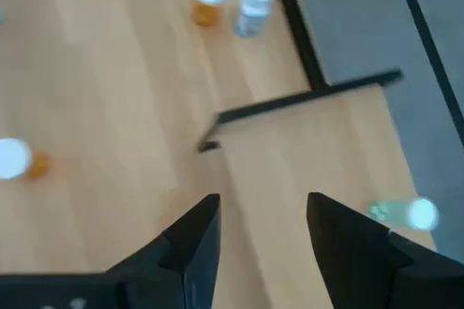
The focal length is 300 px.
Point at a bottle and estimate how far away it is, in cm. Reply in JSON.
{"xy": [202, 19], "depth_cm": 44.7}
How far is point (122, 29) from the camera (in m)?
0.44
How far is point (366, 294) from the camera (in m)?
0.07
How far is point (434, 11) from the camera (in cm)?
165.2
